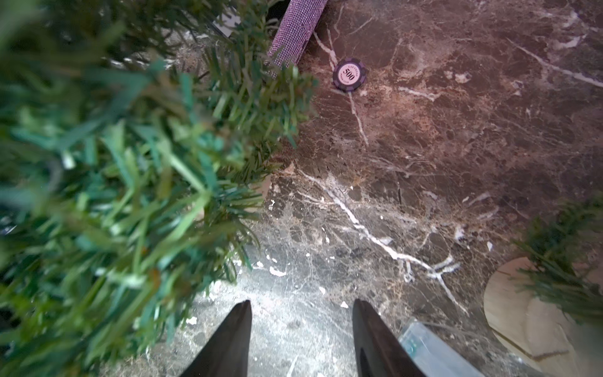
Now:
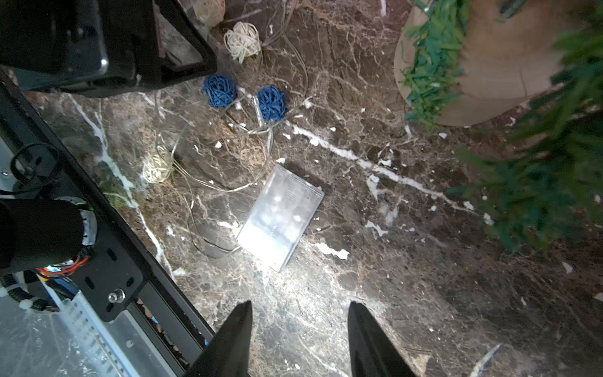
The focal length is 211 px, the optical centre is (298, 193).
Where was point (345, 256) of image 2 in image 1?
[194, 321]
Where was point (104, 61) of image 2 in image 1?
out of view
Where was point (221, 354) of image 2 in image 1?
on the gripper
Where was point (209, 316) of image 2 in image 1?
out of view
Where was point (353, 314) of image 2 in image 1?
on the gripper
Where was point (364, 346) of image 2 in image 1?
on the gripper
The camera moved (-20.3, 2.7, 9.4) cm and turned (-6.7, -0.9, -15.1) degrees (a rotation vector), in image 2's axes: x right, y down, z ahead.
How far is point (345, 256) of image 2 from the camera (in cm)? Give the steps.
In image 1: (194, 321)
Lens distortion: small, but non-square pixels can throw off triangulation
Depth by eye: about 19.3 cm
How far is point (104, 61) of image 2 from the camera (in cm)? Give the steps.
In image 1: out of view, so can't triangulate
Depth by eye: about 10.1 cm
